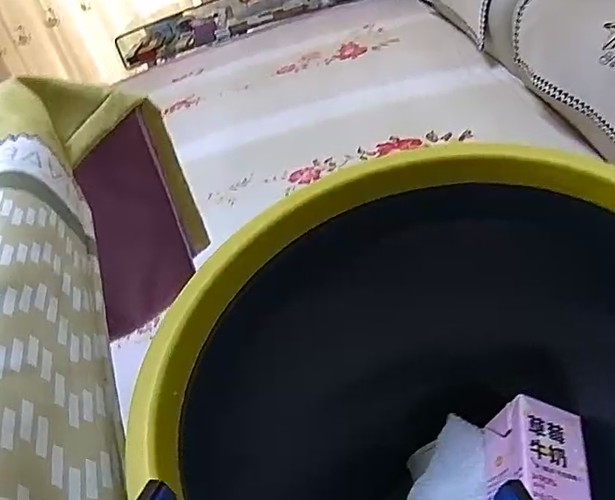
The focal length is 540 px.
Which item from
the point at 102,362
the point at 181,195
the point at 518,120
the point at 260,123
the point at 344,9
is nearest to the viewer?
the point at 102,362

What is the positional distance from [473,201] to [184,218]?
40.1cm

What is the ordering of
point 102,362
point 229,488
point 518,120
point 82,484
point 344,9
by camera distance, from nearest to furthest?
point 82,484 → point 229,488 → point 102,362 → point 518,120 → point 344,9

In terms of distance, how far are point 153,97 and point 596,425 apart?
195.3 cm

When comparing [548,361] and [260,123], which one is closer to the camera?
[548,361]

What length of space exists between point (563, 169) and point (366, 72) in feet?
4.593

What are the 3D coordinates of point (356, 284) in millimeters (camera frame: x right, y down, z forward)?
(24, 17, 259)

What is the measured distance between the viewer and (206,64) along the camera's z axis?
2028 millimetres

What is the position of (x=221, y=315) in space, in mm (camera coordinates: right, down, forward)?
(-35, 26, 218)

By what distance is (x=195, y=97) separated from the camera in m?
1.758

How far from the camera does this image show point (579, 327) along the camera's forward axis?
0.240 m

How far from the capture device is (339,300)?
258 millimetres

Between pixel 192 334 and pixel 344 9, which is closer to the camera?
pixel 192 334

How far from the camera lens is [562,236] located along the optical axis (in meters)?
0.225

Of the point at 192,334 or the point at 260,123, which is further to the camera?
the point at 260,123

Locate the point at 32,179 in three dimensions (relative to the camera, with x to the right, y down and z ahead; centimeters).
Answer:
(-15.6, -4.6, 27.7)

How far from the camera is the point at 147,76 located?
7.181 feet

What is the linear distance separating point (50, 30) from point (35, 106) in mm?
2571

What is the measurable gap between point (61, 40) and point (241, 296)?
281.2 cm

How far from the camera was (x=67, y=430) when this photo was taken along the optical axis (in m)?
0.171

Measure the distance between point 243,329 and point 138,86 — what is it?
215.3 cm

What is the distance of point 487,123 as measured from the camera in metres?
1.156

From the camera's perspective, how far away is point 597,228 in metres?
0.211
